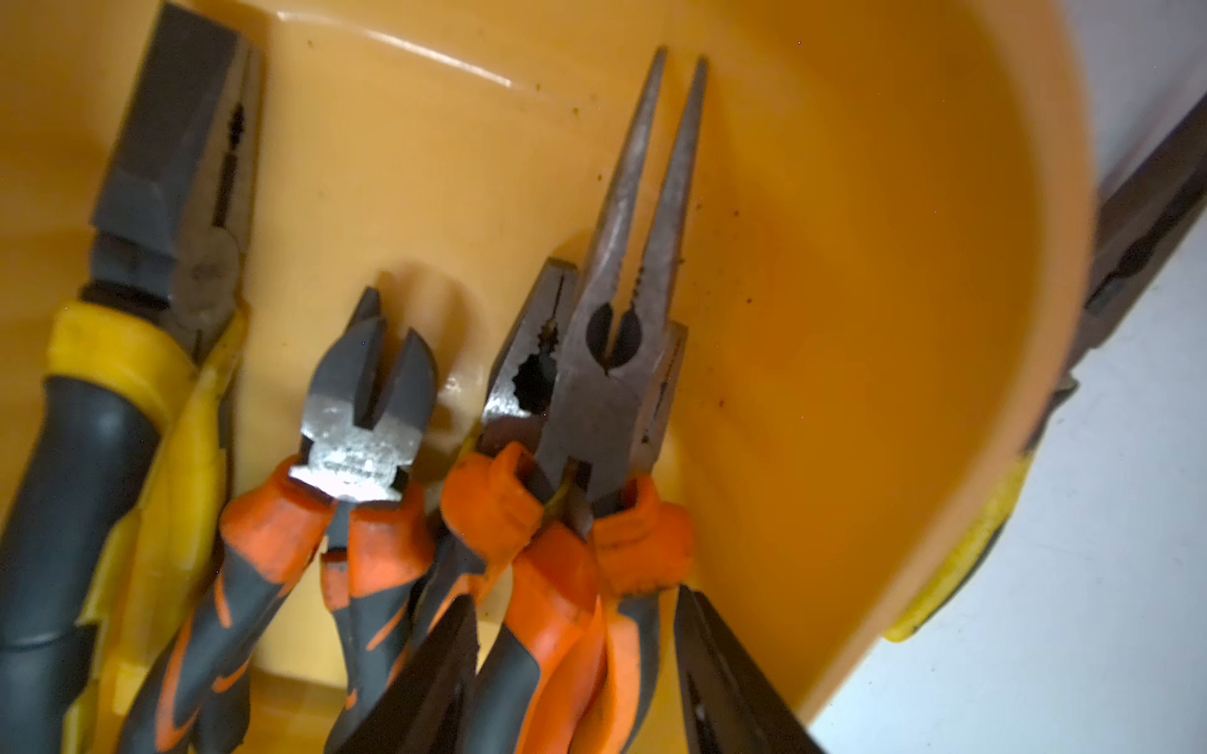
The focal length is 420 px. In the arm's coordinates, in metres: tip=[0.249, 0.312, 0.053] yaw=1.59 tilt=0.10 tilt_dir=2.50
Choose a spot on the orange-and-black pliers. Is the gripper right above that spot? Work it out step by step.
Orange-and-black pliers: at (337, 491)
Spot straight below the gripper: (589, 599)
Offset right in the picture ~ -0.060 m
Offset up in the picture ~ 0.021 m
Picture right, in the arm's axes = (cos(yaw), sin(yaw)) = (cos(1.59), sin(1.59)) = (-0.019, 1.000)
Picture up, in the arm's axes = (-sin(yaw), cos(yaw)) = (-1.000, -0.019)
Move = offset right * picture right + offset up * picture up = -0.060 * (-0.019, 1.000) + 0.021 * (-1.000, -0.019) = (-0.020, -0.060) m
Goal = tip + move = (0.249, 0.312) + (-0.020, -0.060) = (0.229, 0.252) m
Distance to move = sqrt((-0.020)**2 + (-0.060)**2) = 0.063 m
Lined up (within 0.02 m)? 0.063 >= 0.02, so no
